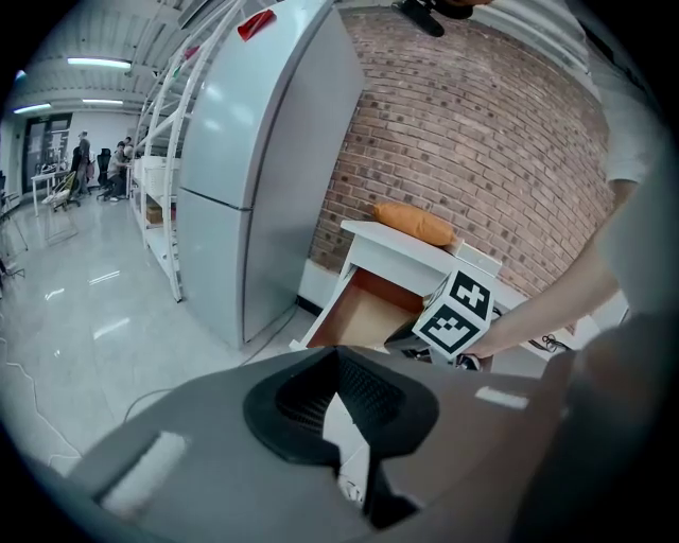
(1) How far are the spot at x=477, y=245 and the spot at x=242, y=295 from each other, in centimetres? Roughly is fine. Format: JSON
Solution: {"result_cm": 115}
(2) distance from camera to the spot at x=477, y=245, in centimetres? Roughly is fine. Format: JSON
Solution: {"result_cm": 68}
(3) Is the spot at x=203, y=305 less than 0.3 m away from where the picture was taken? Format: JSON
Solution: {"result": false}
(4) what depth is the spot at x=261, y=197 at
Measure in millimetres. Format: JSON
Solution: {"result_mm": 454}
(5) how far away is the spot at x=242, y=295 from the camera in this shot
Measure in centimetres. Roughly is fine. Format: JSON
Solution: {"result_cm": 57}
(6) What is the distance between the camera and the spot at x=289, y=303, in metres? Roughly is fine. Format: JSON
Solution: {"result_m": 1.07}
